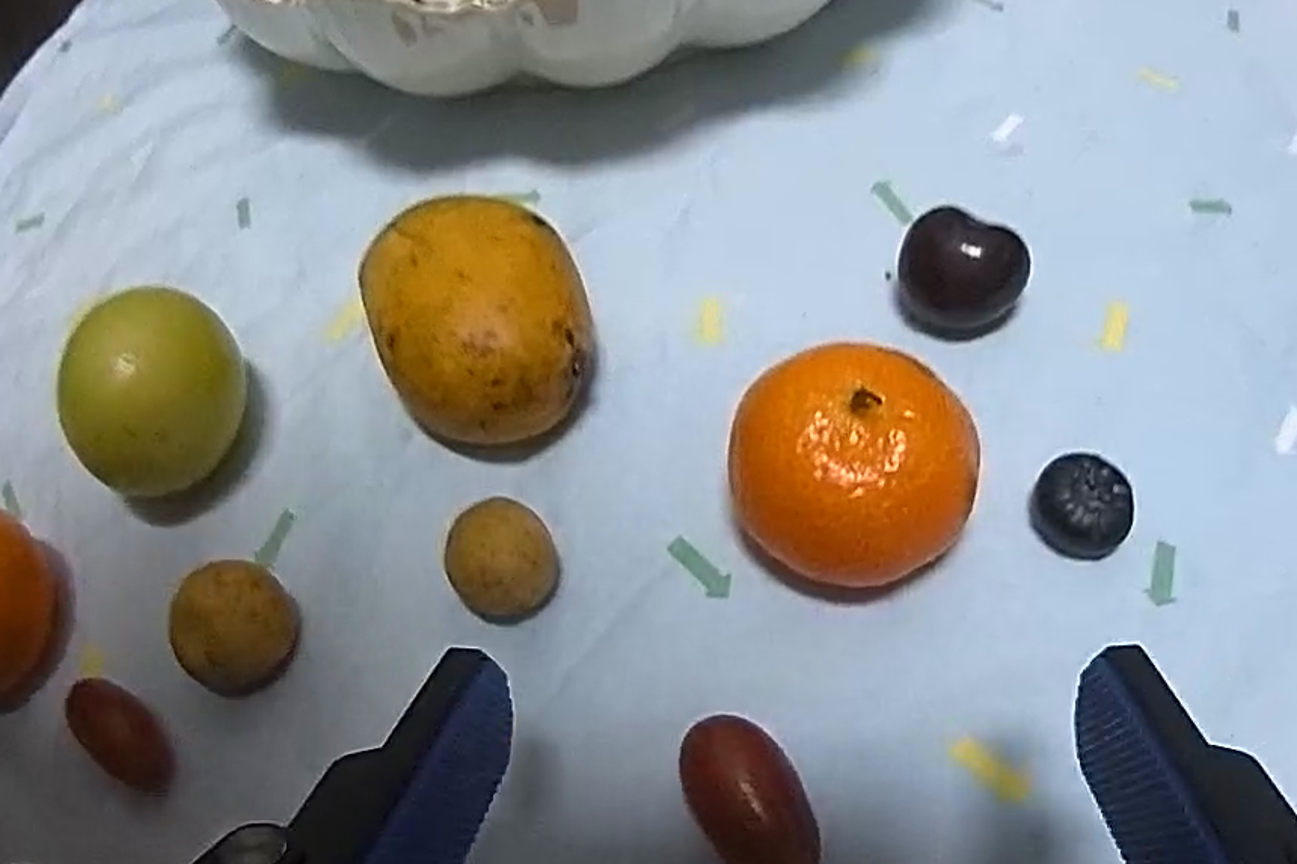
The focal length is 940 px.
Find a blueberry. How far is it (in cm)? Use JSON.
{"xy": [1083, 502], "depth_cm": 17.8}
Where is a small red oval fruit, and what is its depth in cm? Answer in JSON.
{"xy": [750, 802], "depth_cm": 14.3}
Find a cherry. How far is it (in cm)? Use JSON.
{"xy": [962, 270], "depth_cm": 20.2}
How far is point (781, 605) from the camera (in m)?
0.177
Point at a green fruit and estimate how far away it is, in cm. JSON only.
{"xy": [150, 392], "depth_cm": 16.2}
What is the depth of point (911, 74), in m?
0.271
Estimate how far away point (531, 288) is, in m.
0.185
